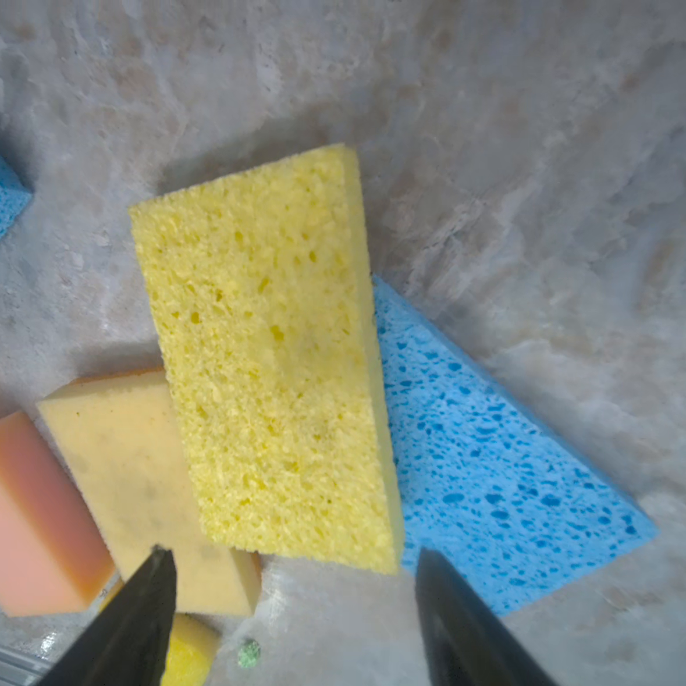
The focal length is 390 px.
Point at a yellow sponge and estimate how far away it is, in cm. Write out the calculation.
Pixel: (252, 245)
Edge pixels: (242, 172), (289, 555)
Apparent size = √((289 − 242)² + (555 − 172)²) = 386 px
Real size ≈ 12.0 cm
Distance from the camera = focal length × real size / apparent size = 390 × 12.0 / 386 = 12.1 cm
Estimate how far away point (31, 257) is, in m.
0.168
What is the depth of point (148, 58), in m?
0.127
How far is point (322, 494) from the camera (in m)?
0.129
